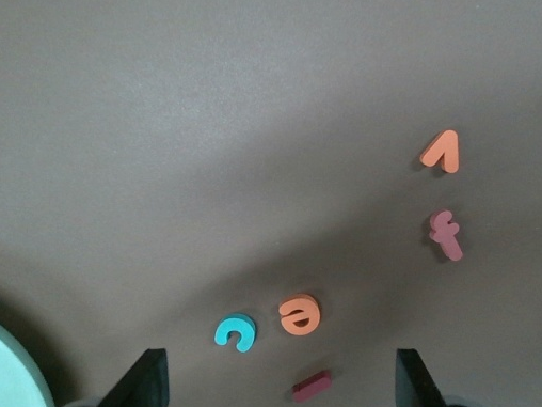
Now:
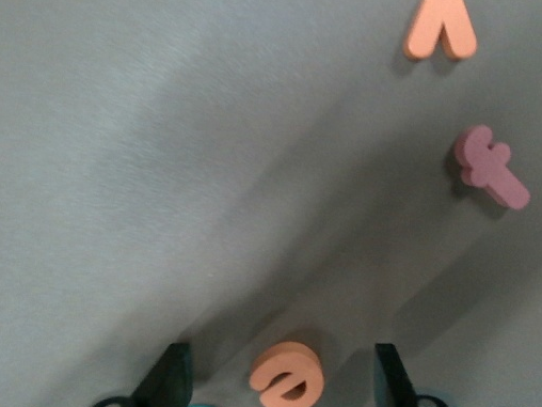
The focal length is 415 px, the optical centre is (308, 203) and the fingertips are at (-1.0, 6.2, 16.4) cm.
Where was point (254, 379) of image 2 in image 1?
[281, 308]
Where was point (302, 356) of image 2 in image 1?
[312, 303]
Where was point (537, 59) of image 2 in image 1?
[488, 184]
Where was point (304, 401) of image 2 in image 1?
[305, 329]
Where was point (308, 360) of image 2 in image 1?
[315, 306]
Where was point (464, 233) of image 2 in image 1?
[421, 265]
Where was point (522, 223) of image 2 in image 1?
[455, 269]
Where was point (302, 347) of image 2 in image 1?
[312, 299]
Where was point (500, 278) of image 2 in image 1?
[434, 296]
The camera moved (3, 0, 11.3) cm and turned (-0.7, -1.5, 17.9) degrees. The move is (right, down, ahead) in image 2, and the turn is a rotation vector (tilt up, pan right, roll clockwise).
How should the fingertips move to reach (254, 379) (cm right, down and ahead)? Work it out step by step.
In image 1: (281, 308)
Lens distortion: small
Without the rotation = (281, 308) rotated by (0.7, 1.5, -17.9) degrees = (324, 304)
Parallax in y = 304 - 379 = -75 px
Pixels from centre = 304 - 203 = 101 px
Depth = (focal length * move down - pixels from centre * move ahead) / parallax = (415 * 0 - 101 * 11.3) / (-75) = (0 - 1141.3) / (-75) = -1141.3 / (-75) = 15.2 cm
Right of the camera = (x - centre x) * depth / focal length = (254 - 308) * 15.2 / 415 = -2.0 cm
Down from the camera = (y - centre y) * depth / focal length = (379 - 203) * 15.2 / 415 = 6.4 cm
From the fingertips = (right, down, depth) - fingertips = (-2.0, 6.4, 15.2) - (-1.0, 6.2, 16.4) = (-1.0, 0.2, -1.2) cm
If I closed now, would that point be between the fingertips? yes
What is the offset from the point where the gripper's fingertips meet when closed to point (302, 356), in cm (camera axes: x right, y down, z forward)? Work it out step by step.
In image 1: (312, 303)
Lens distortion: small
Without the rotation = (312, 303) rotated by (0.7, 1.5, -17.9) degrees = (352, 290)
Parallax in y = 290 - 356 = -66 px
Pixels from centre = 290 - 203 = 87 px
Depth = (focal length * move down - pixels from centre * move ahead) / parallax = (415 * 0 - 87 * 11.3) / (-66) = (0 - 983.1) / (-66) = -983.1 / (-66) = 14.9 cm
Right of the camera = (x - centre x) * depth / focal length = (302 - 308) * 14.9 / 415 = -0.2 cm
Down from the camera = (y - centre y) * depth / focal length = (356 - 203) * 14.9 / 415 = 5.5 cm
From the fingertips = (right, down, depth) - fingertips = (-0.2, 5.5, 14.9) - (-1.0, 6.2, 16.4) = (0.8, -0.7, -1.5) cm
If I closed now, would that point be between the fingertips? yes
